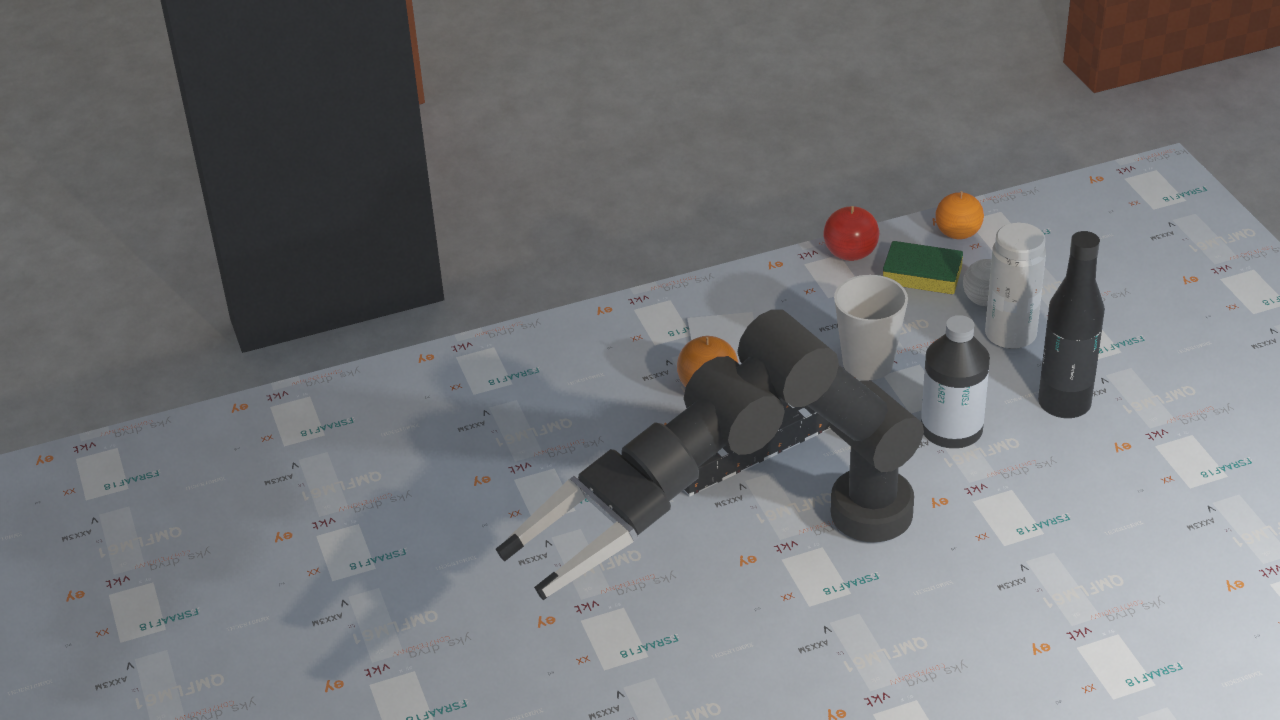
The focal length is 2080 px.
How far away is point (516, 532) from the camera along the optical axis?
6.460 feet

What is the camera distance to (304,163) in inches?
136.26

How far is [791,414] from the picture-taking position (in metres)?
2.31

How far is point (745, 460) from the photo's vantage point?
89.97 inches

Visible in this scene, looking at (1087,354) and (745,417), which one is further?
(1087,354)

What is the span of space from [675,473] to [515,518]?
0.35m

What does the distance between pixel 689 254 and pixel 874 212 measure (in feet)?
1.20

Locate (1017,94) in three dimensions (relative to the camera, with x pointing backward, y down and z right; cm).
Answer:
(-417.8, -53.4, 75.9)

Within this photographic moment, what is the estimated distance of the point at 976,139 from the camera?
13.341ft

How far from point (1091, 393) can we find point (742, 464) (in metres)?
0.40

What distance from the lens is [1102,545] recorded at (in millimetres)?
2188

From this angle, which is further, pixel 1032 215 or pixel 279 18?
pixel 279 18

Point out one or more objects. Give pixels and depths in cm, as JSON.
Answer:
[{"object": "sponge", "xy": [923, 267], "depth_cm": 251.1}]

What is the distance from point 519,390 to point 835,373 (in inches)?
20.79

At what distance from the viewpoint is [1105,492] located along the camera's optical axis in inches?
88.48

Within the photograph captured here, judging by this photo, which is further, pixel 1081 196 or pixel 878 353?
pixel 1081 196

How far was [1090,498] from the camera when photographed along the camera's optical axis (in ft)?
7.35

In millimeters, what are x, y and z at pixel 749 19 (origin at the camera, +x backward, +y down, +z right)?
(-4431, -726, 234)
